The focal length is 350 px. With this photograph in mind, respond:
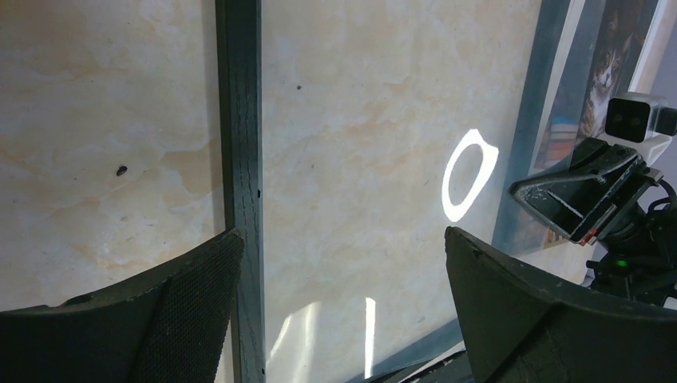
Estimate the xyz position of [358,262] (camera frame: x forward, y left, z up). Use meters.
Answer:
(0.281, -0.011, -0.058)

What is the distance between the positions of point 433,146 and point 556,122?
231 mm

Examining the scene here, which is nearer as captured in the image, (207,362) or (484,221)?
(207,362)

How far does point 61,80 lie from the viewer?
0.140 metres

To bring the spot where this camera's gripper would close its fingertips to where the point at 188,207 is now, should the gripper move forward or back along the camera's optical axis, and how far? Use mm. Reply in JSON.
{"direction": "forward", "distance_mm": 37}

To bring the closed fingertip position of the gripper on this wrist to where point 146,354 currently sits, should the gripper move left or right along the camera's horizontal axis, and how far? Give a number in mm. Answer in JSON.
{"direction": "left", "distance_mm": 44}

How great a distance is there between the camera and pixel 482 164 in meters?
0.351

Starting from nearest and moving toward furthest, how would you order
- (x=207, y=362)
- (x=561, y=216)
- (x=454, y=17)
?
(x=207, y=362) < (x=454, y=17) < (x=561, y=216)

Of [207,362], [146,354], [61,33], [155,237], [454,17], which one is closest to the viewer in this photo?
[146,354]

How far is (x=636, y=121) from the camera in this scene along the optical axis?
334 millimetres

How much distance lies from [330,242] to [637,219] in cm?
33.0

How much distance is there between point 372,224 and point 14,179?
0.212 metres

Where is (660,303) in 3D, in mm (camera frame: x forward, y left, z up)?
(362, -335, -119)

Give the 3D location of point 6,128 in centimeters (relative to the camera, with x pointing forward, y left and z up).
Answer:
(13.5, 13.3, 2.5)

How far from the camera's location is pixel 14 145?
13.7 cm

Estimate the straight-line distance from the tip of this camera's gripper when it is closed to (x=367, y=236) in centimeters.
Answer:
13.2

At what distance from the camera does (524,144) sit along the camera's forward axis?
0.390 metres

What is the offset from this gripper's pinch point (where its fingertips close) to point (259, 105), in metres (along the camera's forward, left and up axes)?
(0.044, 0.047, 0.067)

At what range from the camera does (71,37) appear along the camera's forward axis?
138mm

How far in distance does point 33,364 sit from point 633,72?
72.9cm

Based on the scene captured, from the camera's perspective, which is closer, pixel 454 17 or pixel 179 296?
pixel 179 296

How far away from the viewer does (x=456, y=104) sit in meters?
0.298

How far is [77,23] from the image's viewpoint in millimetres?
138

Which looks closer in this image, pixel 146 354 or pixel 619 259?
pixel 146 354

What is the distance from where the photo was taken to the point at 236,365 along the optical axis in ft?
0.766

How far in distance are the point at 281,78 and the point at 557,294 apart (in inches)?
6.74

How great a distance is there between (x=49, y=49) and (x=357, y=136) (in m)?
0.166
